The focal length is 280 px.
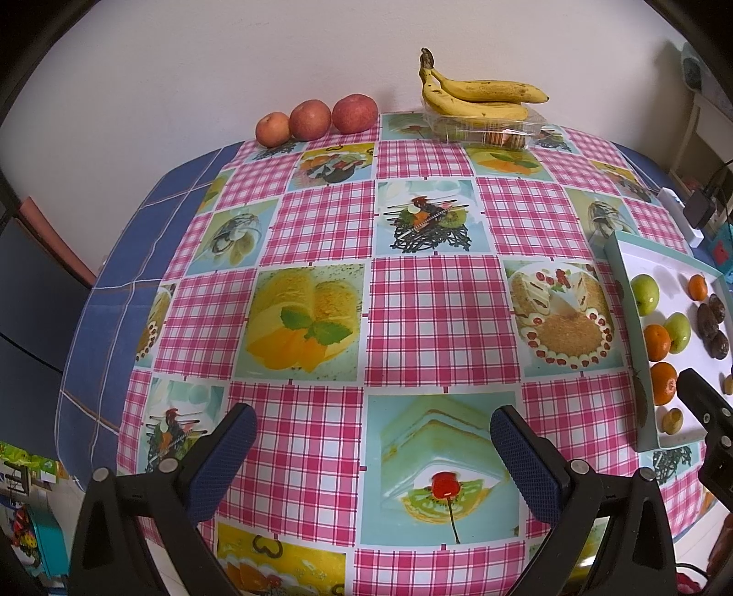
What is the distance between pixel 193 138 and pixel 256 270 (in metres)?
0.502

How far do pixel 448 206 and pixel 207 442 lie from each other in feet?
0.970

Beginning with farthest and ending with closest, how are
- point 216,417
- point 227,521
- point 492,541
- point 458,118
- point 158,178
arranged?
point 158,178 > point 458,118 > point 216,417 > point 227,521 > point 492,541

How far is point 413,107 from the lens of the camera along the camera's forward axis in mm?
409

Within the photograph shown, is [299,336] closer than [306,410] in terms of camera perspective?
No

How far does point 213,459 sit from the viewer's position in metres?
0.069

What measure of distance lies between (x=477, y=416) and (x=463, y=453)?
2.9cm

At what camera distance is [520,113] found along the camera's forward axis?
280 millimetres

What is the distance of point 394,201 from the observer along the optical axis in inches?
11.42

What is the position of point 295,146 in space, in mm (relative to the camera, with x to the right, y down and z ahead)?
(-131, -305, 404)

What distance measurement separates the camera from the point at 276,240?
0.964 feet

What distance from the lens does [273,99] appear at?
1.301ft

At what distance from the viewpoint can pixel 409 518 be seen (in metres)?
0.155

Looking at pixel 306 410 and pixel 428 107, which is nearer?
pixel 306 410

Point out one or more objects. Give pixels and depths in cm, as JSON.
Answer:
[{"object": "table", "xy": [434, 316], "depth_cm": 22.4}]

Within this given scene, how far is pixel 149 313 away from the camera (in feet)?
0.916

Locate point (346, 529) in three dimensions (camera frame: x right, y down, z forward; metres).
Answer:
(-0.017, 0.142, 0.155)

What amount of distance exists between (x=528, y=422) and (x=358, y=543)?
0.148 metres
